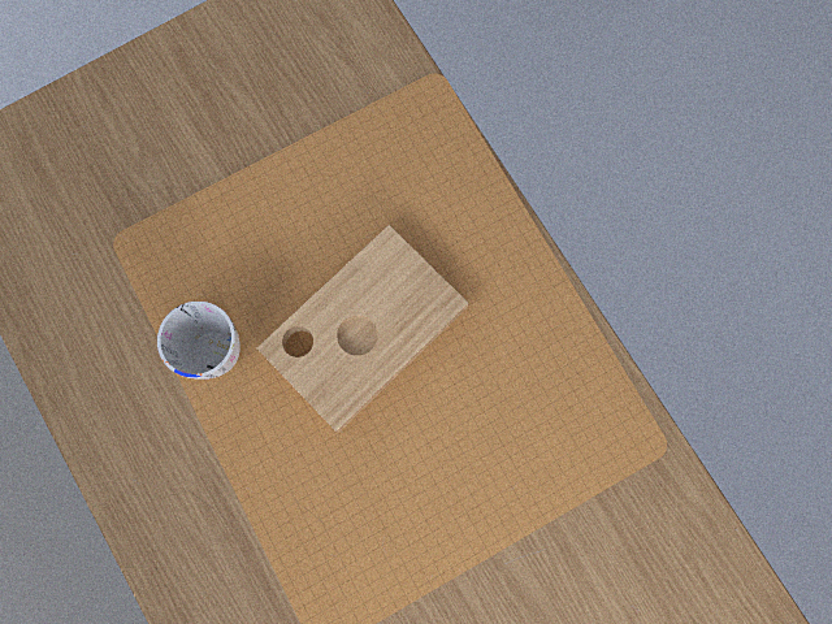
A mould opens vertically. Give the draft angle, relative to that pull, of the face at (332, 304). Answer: 90°
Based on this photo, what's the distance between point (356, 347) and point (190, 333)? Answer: 169 mm
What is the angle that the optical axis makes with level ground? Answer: 78°
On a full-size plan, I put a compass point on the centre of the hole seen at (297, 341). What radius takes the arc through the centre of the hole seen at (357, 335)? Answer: 60 mm
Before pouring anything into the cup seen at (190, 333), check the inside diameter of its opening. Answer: 67 mm
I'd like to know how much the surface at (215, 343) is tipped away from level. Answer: 0°
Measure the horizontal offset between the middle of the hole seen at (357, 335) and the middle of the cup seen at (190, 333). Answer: 149 mm
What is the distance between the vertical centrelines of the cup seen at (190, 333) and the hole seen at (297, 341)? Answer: 89 mm
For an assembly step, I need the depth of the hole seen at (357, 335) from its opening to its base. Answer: 11 mm
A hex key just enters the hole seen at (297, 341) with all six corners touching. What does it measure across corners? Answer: 32 mm
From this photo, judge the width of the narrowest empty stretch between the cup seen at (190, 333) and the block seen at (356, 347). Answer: 16 mm
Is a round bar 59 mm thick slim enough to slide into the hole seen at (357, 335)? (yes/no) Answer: no
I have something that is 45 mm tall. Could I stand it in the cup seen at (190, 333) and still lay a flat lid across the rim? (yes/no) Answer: yes
